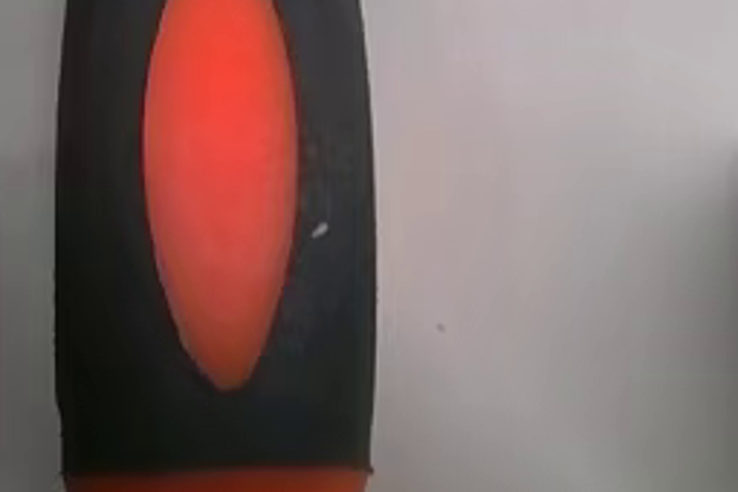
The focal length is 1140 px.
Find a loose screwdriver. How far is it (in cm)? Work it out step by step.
Location: (206, 59)
Opposite edges: (65, 33), (360, 33)
Size in the image = 360 - 65 = 295 px
Physical size ≈ 2.3 cm
Distance from the camera = focal length * physical size / size in the image = 1140 * 2.3 / 295 = 8.9 cm
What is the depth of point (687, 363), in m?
0.098
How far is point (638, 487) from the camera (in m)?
0.095
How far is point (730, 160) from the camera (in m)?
0.104
